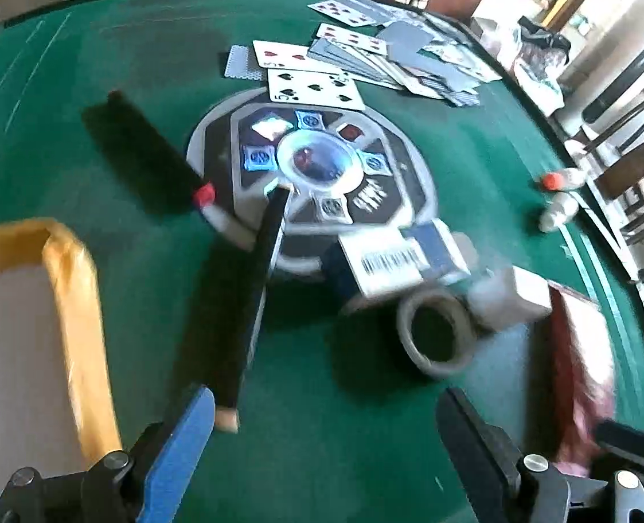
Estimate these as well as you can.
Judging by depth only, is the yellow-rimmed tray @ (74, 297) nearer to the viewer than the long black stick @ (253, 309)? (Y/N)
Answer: Y
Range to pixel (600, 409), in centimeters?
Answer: 19.8cm, roughly.
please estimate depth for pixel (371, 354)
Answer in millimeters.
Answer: Depth: 196mm.
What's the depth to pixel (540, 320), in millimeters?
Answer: Roughly 249mm from the viewpoint.
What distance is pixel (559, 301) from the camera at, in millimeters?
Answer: Its depth is about 246mm.
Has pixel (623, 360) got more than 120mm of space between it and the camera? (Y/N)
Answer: Y
